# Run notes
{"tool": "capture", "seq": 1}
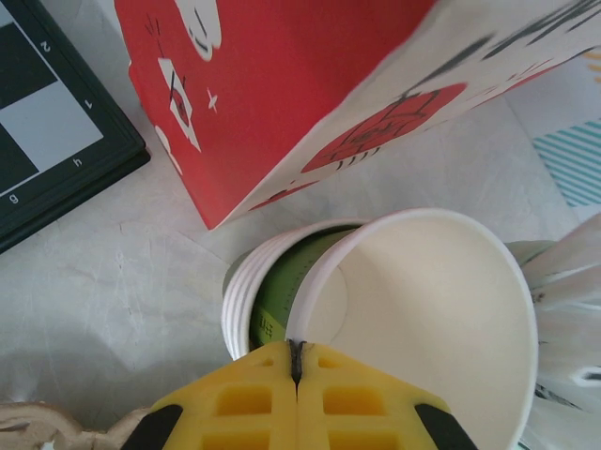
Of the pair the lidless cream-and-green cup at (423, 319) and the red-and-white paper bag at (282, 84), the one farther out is the lidless cream-and-green cup.
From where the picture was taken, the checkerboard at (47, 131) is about 215 millimetres away.
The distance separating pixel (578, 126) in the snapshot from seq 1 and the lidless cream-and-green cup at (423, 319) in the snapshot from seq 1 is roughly 304 millimetres.
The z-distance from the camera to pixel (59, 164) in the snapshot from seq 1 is 216 millimetres.
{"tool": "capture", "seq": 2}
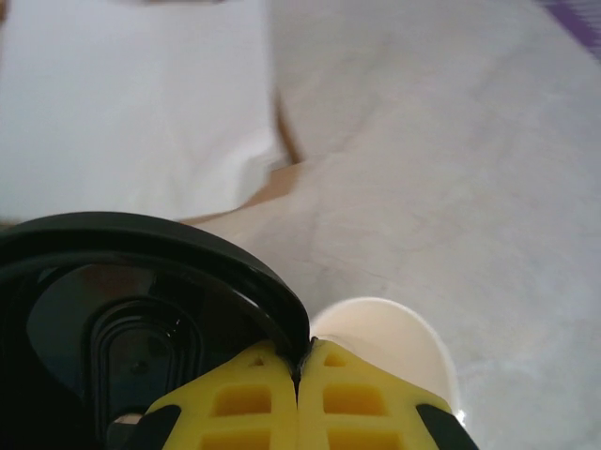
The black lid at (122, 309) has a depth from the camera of 94 millimetres.
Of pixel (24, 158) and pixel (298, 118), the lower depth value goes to pixel (24, 158).
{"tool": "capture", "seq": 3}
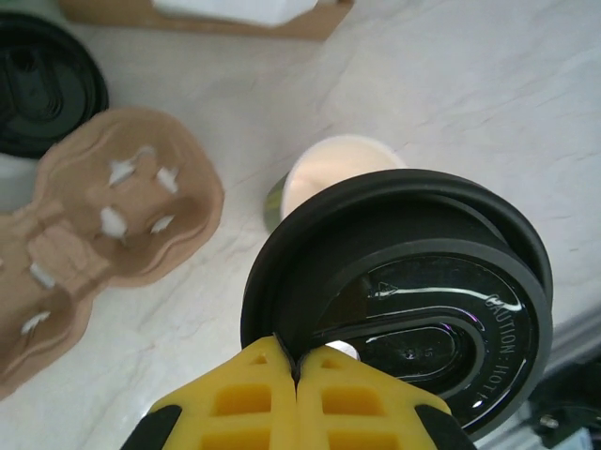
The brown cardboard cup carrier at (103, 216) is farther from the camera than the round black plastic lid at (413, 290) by 186 millimetres.
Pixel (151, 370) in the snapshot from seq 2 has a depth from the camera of 103 millimetres.
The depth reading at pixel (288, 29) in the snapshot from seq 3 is 299 millimetres.
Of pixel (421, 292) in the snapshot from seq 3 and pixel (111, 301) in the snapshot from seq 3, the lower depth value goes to pixel (421, 292) in the snapshot from seq 3.
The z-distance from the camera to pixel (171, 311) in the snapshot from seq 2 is 95 millimetres.
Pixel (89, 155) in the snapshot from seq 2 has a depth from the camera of 269 millimetres.
